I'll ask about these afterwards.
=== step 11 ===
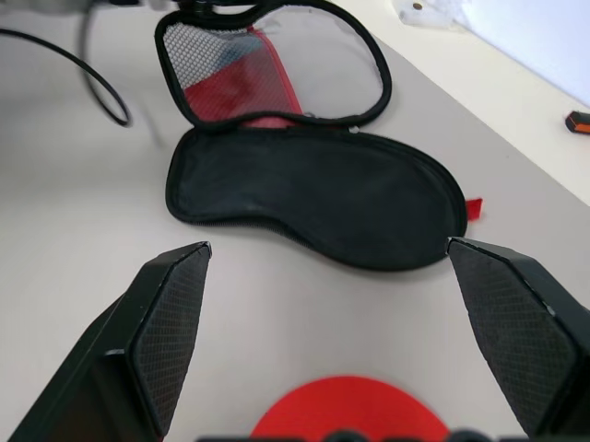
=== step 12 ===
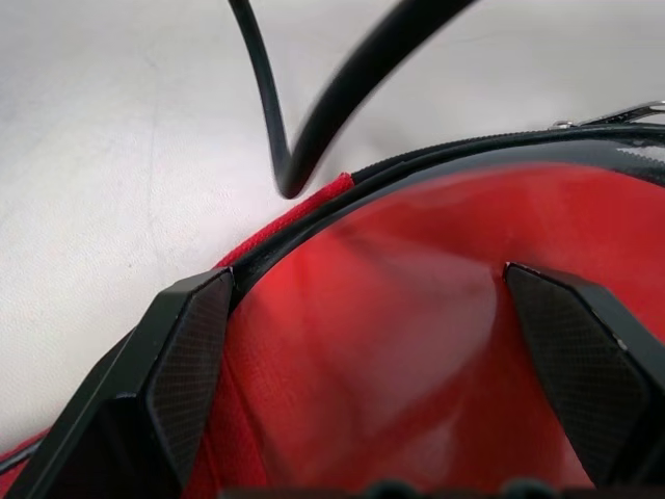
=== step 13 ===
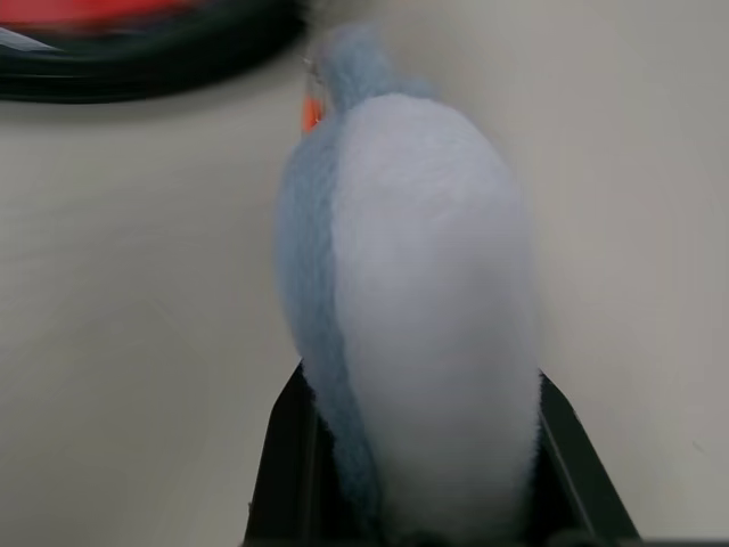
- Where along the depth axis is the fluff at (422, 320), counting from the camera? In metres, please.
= 0.056
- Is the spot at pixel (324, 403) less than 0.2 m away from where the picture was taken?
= yes
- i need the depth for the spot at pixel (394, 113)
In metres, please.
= 0.066
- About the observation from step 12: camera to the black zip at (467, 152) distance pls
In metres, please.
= 0.111
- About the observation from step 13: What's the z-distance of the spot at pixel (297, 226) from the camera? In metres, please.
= 0.063
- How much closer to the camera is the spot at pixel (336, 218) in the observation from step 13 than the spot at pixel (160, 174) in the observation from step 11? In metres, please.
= 0.247
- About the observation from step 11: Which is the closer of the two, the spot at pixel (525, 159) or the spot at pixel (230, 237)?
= spot at pixel (230, 237)
